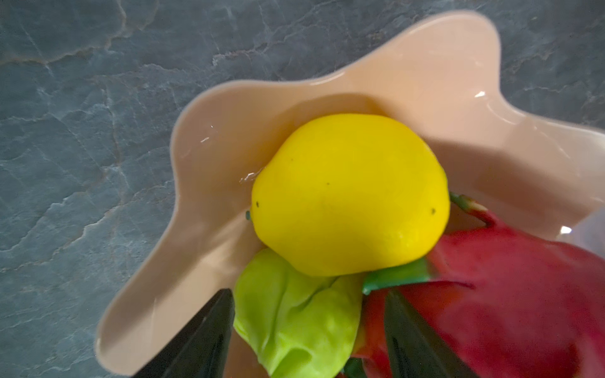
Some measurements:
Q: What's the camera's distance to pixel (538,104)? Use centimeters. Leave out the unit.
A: 15.6
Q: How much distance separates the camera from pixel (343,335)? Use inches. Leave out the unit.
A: 3.8
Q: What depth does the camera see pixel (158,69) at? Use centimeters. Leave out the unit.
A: 12.6
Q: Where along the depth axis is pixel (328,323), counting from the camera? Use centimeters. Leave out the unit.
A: 9.5
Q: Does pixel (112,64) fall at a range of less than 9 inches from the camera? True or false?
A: true
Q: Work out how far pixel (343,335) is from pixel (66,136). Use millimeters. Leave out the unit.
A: 191
